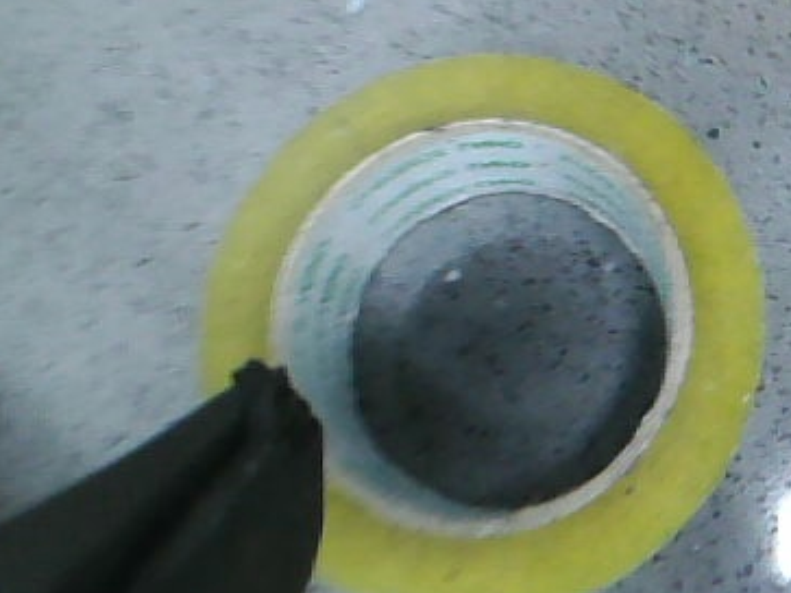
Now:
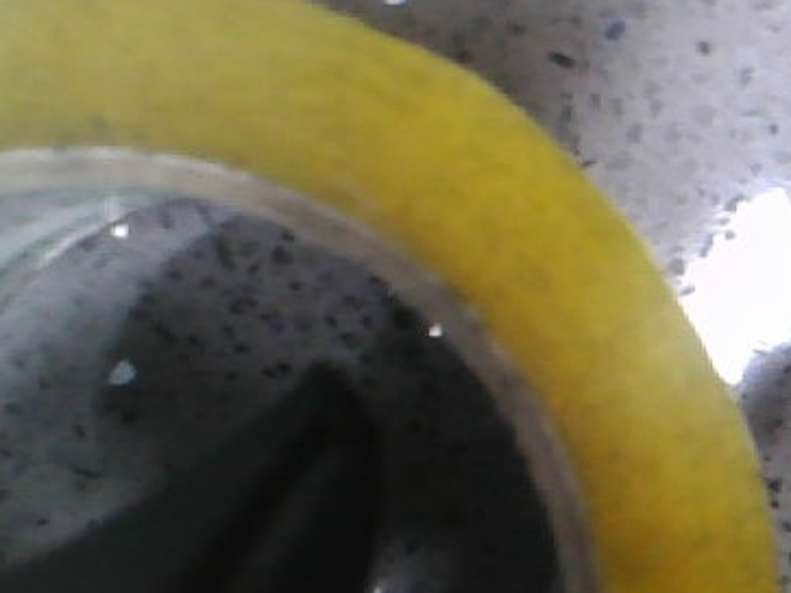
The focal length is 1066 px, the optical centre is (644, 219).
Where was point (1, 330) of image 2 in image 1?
[401, 247]
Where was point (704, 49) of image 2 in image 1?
[756, 145]
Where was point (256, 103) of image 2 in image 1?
[577, 108]
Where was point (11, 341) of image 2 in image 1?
[404, 253]
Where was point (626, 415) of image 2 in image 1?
[707, 238]
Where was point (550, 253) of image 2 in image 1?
[682, 173]
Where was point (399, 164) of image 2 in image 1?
[628, 135]
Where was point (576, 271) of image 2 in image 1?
[692, 181]
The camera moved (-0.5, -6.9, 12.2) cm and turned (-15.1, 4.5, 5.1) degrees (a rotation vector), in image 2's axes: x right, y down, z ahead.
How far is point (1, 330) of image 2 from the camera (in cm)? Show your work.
Match in image 1: (401, 247)
Lens distortion: small
Corrected for the turn = (401, 247) rotated by (15.1, -4.5, -5.1) degrees = (294, -14)
Disparity in y = -14 - 330 = -344 px
Pixels from centre = -14 - 219 = -233 px
Depth = (focal length * move down - pixels from centre * move ahead) / disparity = (1066 * (-6.9) - (-233) * 12.2) / (-344) = (-7355.4 - (-2842.6)) / (-344) = -4512.8 / (-344) = 13.1 cm
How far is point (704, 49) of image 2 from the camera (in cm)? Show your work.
Match in image 1: (756, 145)
Lens distortion: small
Corrected for the turn = (756, 145) rotated by (15.1, -4.5, -5.1) degrees = (655, -155)
Disparity in y = -155 - 49 = -204 px
Pixels from centre = -155 - 219 = -374 px
Depth = (focal length * move down - pixels from centre * move ahead) / disparity = (1066 * (-6.9) - (-374) * 12.2) / (-204) = (-7355.4 - (-4562.8)) / (-204) = -2792.6 / (-204) = 13.7 cm
